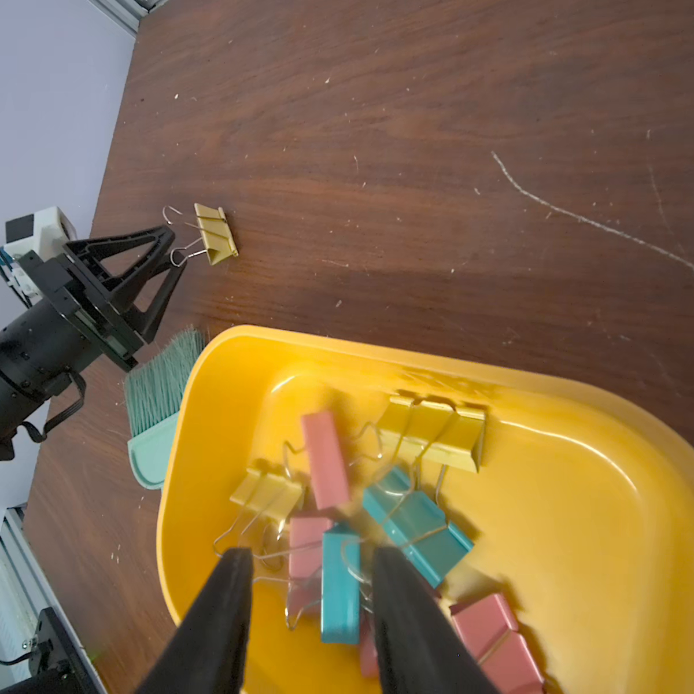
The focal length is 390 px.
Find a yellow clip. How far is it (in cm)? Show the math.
Pixel: (436, 429)
Opposite edges: (377, 422), (483, 441)
Apparent span = √((483 − 377)² + (441 − 422)²) = 108 px
Real span ≈ 5.2 cm
Distance from the camera = focal length × real span / apparent span = 390 × 5.2 / 108 = 18.8 cm
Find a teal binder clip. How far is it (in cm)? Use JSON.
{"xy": [405, 512], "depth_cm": 19.9}
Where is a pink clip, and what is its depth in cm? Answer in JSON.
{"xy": [320, 435], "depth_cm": 23.6}
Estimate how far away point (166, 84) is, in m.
0.490
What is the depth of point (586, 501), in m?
0.166
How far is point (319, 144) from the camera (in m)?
0.302
